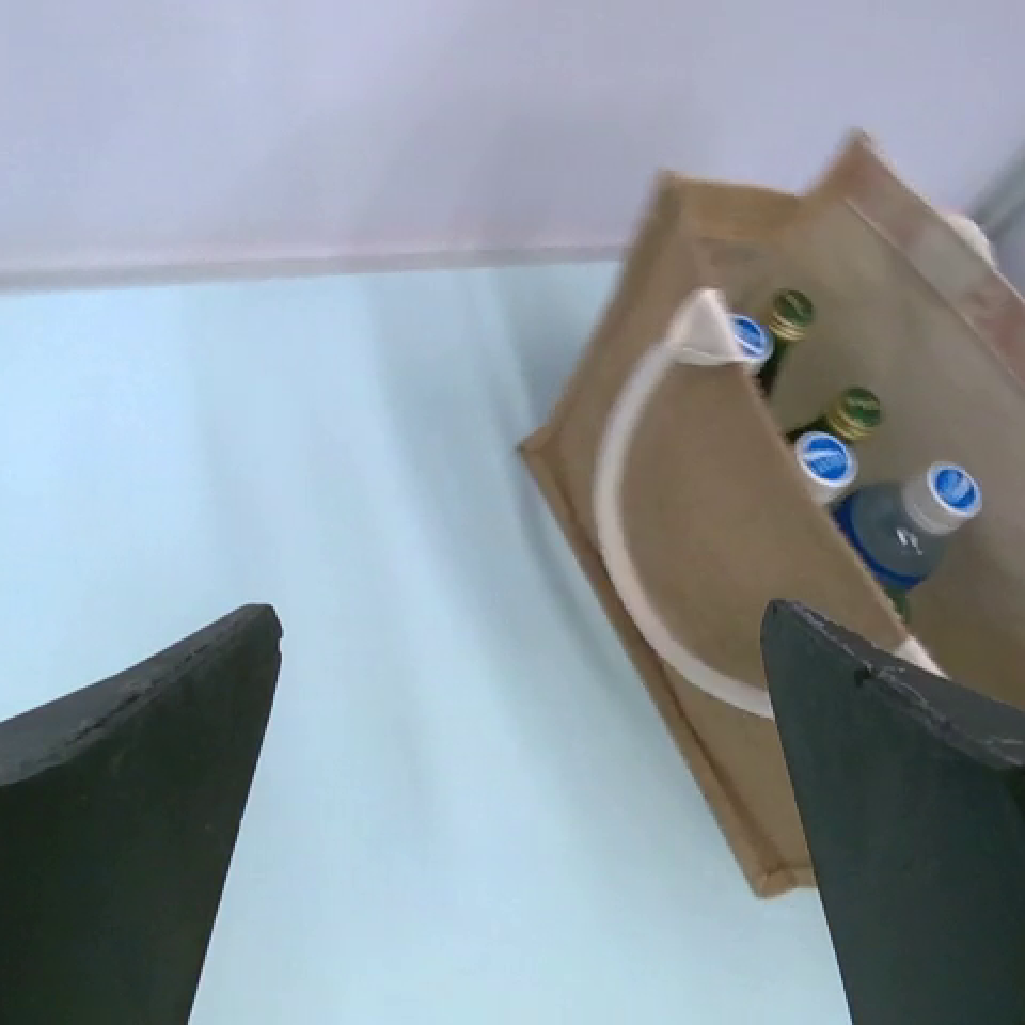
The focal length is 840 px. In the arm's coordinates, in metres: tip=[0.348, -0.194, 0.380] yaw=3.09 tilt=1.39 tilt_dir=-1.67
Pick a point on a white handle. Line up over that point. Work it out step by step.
White handle: pixel (699, 340)
Where the gripper would land: (374, 857)
Offset right in the picture ~ 0.105 m
Offset up in the picture ~ 0.183 m
Picture right, in the arm's axes = (cos(yaw), sin(yaw)) = (cos(3.09), sin(3.09)) = (-0.999, 0.052)
Picture up, in the arm's axes = (-sin(yaw), cos(yaw)) = (-0.052, -0.999)
Move = offset right * picture right + offset up * picture up = 0.105 * (-0.999, 0.052) + 0.183 * (-0.052, -0.999) = (-0.114, -0.177) m
Target = tip + move = (0.348, -0.194) + (-0.114, -0.177) = (0.234, -0.371) m
Length of the move = sqrt((-0.114)**2 + (-0.177)**2) = 0.211 m
Lined up before moving (within 0.02 m)? 0.211 >= 0.02, so no
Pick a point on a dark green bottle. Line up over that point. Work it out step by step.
Dark green bottle: pixel (789, 319)
Where the gripper would land: (374, 857)
Offset right in the picture ~ 0.195 m
Offset up in the picture ~ 0.268 m
Picture right, in the arm's axes = (cos(yaw), sin(yaw)) = (cos(3.09), sin(3.09)) = (-0.999, 0.052)
Picture up, in the arm's axes = (-sin(yaw), cos(yaw)) = (-0.052, -0.999)
Move = offset right * picture right + offset up * picture up = 0.195 * (-0.999, 0.052) + 0.268 * (-0.052, -0.999) = (-0.209, -0.258) m
Target = tip + move = (0.348, -0.194) + (-0.209, -0.258) = (0.139, -0.452) m
Length of the move = sqrt((-0.209)**2 + (-0.258)**2) = 0.332 m
Lined up before moving (within 0.02 m)? 0.332 >= 0.02, so no
